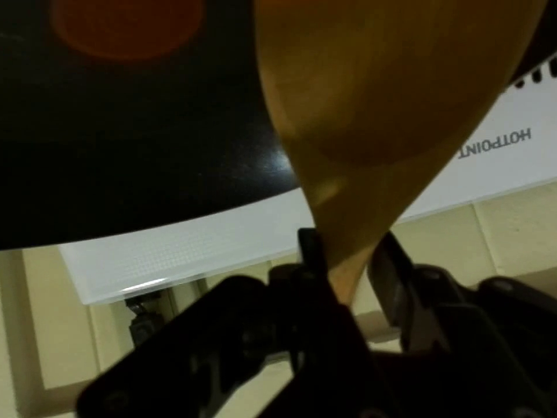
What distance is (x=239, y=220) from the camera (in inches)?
11.50

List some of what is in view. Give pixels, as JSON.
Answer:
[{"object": "wooden cooking stick", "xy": [384, 104]}]

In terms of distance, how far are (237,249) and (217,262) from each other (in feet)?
0.058

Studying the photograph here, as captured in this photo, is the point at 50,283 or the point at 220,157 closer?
the point at 220,157

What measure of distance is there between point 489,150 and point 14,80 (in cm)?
26.7

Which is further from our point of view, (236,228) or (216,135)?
(236,228)

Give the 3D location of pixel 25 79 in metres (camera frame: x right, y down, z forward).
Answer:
(-0.089, -0.045, 0.147)

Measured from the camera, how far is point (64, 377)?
14.34 inches

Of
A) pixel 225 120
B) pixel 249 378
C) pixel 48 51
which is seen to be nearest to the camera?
pixel 249 378

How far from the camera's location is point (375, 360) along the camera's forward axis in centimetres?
8.5

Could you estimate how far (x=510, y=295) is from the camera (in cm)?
11.7

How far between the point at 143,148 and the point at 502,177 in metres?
0.228

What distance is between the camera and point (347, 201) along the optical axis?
151 millimetres

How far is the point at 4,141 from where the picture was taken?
17.1cm

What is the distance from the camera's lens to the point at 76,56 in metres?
0.146

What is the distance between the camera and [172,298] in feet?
1.148

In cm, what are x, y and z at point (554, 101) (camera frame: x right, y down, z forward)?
(17.4, -6.8, 27.5)

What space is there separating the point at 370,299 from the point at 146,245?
176 mm
